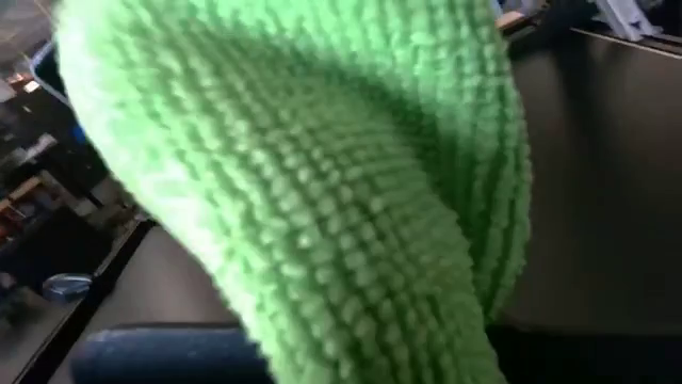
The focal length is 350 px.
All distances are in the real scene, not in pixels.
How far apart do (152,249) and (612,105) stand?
61.2 cm

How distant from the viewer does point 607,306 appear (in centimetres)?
17.8

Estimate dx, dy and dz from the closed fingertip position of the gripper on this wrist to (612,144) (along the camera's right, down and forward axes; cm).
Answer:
(19.8, -5.8, 15.5)

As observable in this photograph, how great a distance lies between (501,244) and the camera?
7.4cm

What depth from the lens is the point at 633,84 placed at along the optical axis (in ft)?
1.024

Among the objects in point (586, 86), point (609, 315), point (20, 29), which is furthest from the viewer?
point (20, 29)

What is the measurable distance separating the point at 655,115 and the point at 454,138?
301 millimetres

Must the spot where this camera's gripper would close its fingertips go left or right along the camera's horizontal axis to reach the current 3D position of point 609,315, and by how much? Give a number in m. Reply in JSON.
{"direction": "right", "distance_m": 0.126}

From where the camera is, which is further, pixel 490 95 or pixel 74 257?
pixel 74 257

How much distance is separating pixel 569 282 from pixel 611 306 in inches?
0.91

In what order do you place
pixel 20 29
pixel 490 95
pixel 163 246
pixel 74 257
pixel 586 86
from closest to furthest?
pixel 490 95
pixel 586 86
pixel 163 246
pixel 74 257
pixel 20 29

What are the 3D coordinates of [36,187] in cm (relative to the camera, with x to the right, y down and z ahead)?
(-317.2, -8.2, 352.8)

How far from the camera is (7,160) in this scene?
11.143 feet

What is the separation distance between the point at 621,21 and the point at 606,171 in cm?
25.8

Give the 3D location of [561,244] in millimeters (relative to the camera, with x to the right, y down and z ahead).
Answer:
(139, 32, 218)

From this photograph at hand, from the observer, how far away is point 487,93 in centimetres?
6.9

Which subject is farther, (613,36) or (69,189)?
(69,189)

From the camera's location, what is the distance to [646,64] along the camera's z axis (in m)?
0.326

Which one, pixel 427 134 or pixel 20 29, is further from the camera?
pixel 20 29

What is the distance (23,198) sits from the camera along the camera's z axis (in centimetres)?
337.0

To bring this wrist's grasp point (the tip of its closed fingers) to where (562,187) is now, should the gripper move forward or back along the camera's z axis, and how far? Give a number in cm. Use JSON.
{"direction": "forward", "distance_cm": 14.4}

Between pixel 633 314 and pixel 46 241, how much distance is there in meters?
3.864

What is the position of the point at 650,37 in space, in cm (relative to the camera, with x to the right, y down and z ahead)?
(33.1, -16.9, 36.8)

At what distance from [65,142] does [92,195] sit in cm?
70.4

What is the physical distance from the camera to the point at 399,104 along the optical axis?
7.0cm

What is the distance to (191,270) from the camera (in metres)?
0.427

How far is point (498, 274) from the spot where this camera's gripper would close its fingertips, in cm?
4.2
